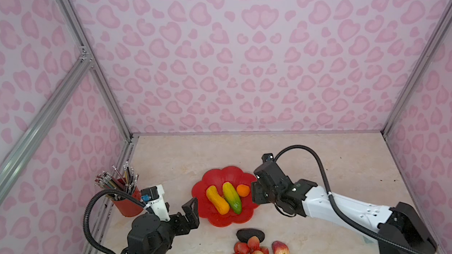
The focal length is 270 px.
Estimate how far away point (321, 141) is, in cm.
120.9
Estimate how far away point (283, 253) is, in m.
0.84
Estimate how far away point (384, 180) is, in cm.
106.5
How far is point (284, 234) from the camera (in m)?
0.93
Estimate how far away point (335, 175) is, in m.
1.09
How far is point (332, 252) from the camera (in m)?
0.88
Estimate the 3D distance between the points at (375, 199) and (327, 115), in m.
0.41
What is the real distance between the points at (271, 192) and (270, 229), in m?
0.26
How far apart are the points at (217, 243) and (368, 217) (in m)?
0.54
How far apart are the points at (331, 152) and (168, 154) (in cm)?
70.1
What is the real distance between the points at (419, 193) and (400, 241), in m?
0.74
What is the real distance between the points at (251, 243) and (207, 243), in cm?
18.0
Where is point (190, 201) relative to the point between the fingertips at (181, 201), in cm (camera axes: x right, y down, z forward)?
3.7, -1.0, -6.7
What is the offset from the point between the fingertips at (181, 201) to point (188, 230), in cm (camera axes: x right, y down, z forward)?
3.6, 5.8, -8.7
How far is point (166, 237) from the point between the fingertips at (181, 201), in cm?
14.6
